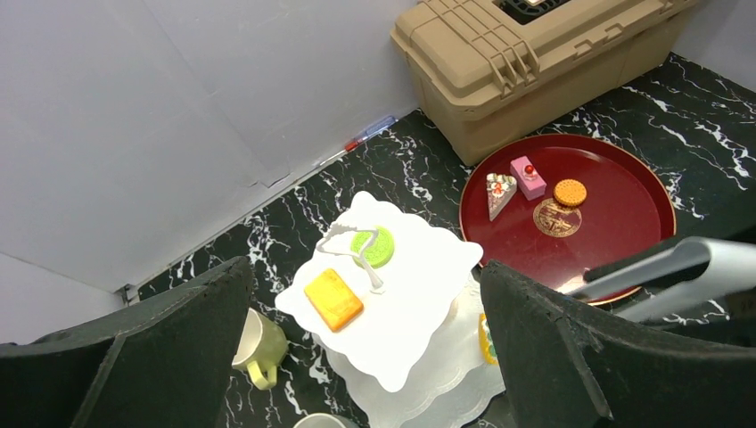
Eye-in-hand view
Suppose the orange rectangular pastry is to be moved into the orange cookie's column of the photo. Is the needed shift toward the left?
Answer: No.
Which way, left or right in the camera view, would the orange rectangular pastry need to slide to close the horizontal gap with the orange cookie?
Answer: Right.
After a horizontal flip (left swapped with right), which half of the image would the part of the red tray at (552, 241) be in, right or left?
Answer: Left.
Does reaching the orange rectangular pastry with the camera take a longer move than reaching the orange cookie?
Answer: No.
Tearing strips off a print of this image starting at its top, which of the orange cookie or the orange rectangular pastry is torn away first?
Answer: The orange cookie.
